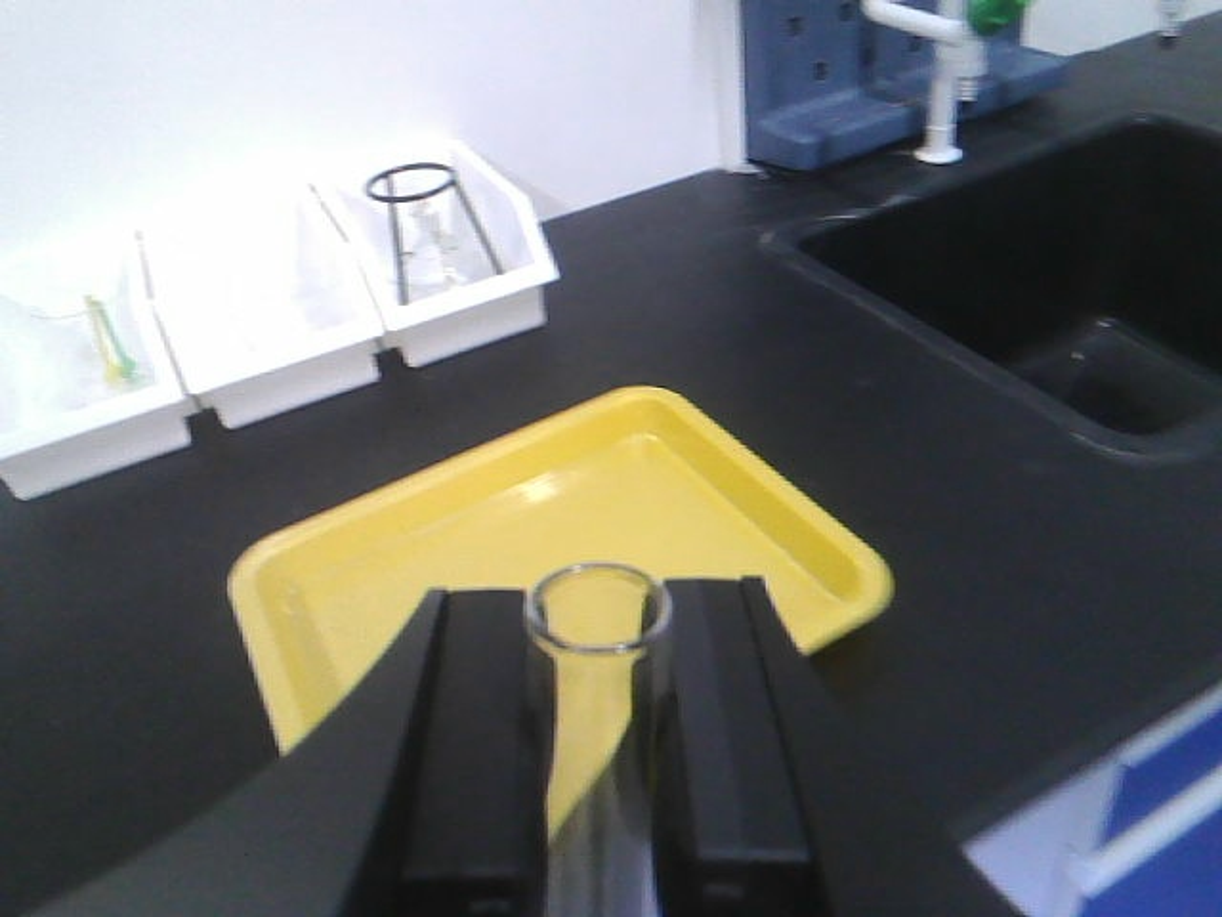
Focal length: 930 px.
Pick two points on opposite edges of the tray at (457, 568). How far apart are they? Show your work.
Real size ≈ 35.5 cm
Endpoints: (235, 610), (810, 502)
Size in pixels = sqrt((810 - 235)^2 + (610 - 502)^2) = 585 px
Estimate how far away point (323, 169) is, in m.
0.920
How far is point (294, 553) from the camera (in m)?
0.608
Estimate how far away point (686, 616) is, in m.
0.109
